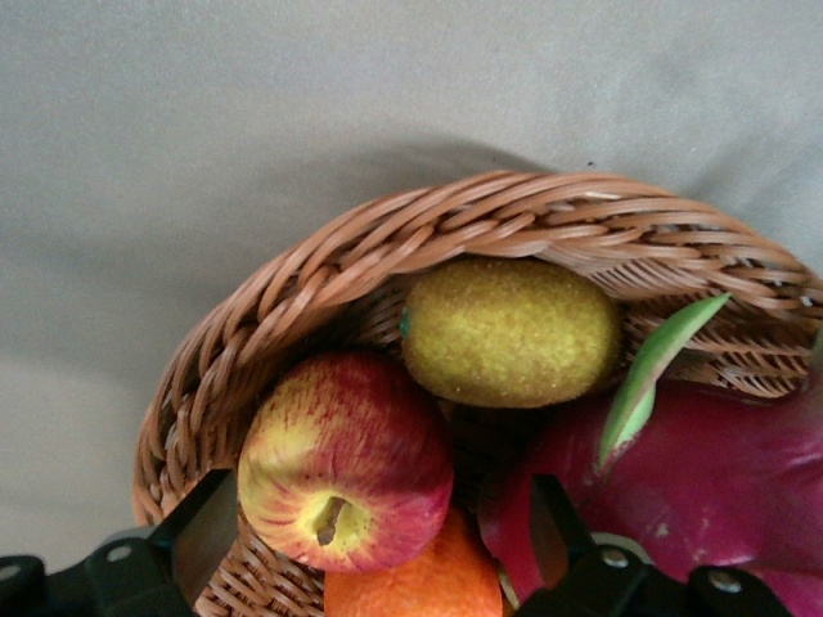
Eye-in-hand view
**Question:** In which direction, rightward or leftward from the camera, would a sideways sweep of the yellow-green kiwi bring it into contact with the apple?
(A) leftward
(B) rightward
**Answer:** A

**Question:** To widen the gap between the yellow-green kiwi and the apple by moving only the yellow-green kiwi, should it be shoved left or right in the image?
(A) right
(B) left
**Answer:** A

